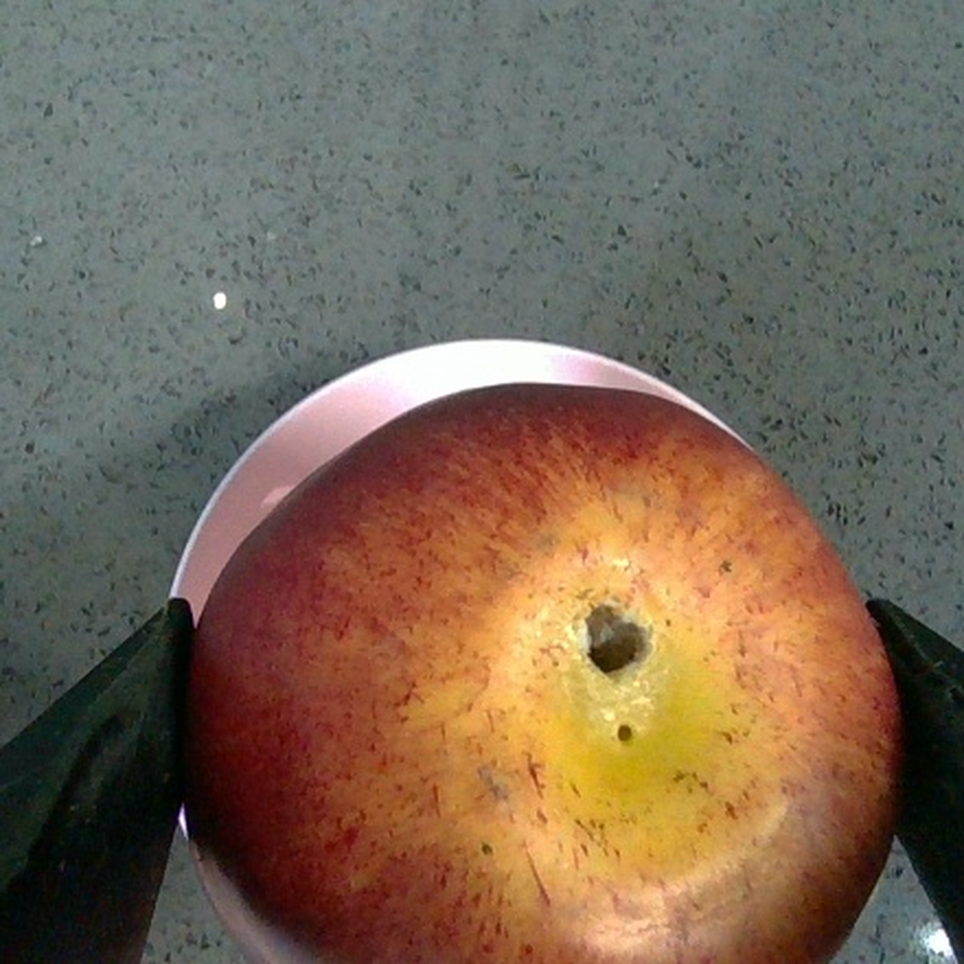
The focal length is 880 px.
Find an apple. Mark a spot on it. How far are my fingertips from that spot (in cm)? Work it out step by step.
Where the fingertips would meet: at (513, 635), depth ≈ 10.2 cm
Apple: at (542, 691), depth ≈ 7.4 cm
Ahead = object depth − fingertip depth = 7.4 − 10.2 = -2.8 cm
Right of the fingertips ≈ 0.0 cm
Down from the fingertips ≈ -0.1 cm
Distance = √(ahead² + right² + down²) = √((-2.8)² + 0.0² + (-0.1)²) = 2.8 cm
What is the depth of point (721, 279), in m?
0.23
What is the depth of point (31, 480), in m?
0.19
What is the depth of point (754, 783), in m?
0.07
